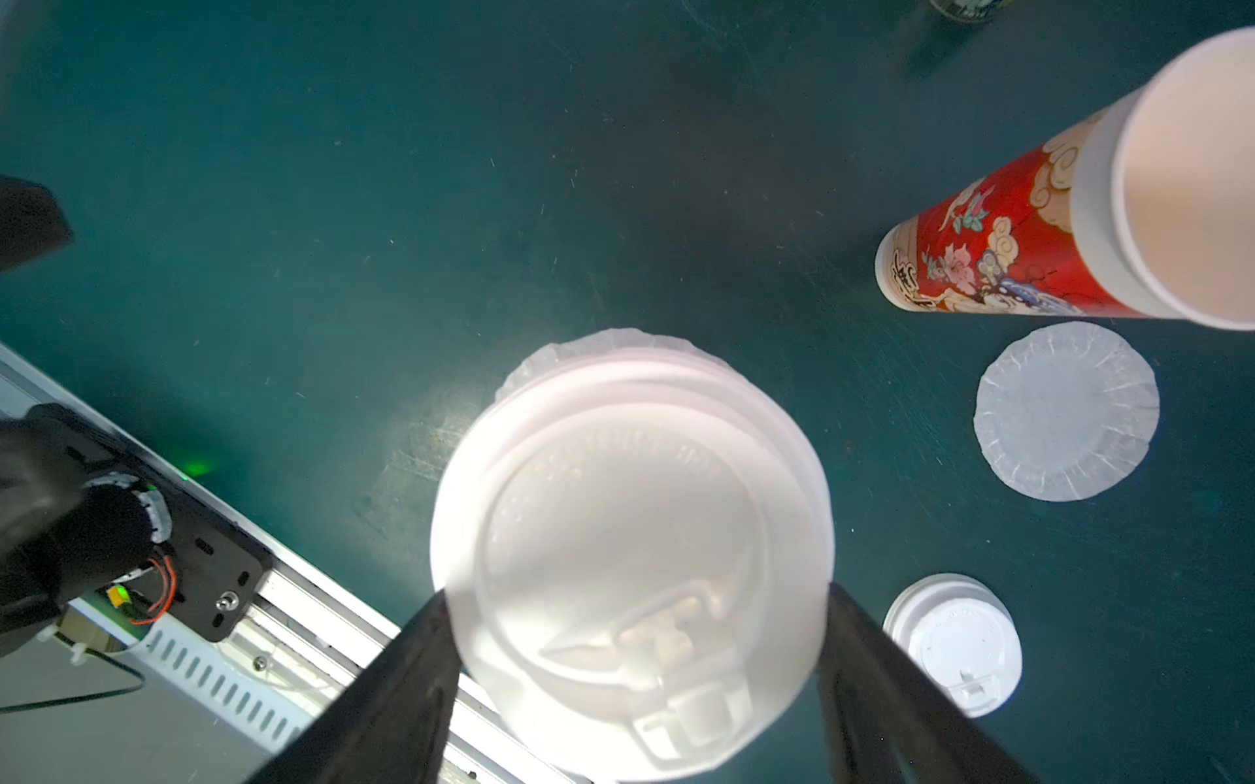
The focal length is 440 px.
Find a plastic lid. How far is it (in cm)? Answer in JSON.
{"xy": [1065, 420], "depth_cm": 31.3}
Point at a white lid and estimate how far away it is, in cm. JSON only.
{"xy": [948, 622], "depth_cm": 30.9}
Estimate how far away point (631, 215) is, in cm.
31.5
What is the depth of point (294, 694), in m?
0.331
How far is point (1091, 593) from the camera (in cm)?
32.2
